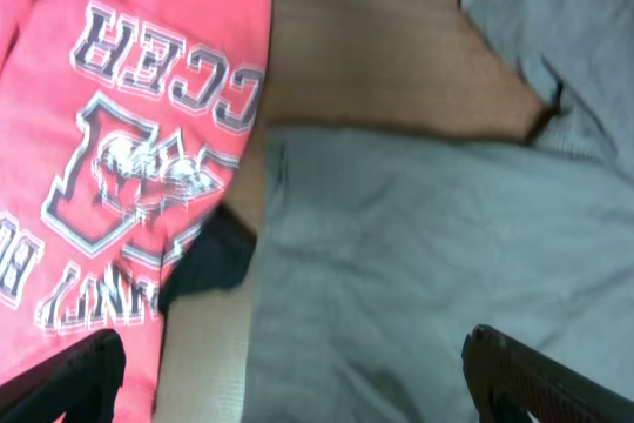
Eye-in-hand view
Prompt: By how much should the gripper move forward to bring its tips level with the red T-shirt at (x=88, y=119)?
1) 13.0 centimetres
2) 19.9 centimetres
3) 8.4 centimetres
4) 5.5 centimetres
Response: 2

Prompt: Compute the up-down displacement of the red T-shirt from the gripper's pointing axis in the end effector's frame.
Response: Up by 1.3 centimetres.

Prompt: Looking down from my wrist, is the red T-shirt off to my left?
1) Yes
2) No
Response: 1

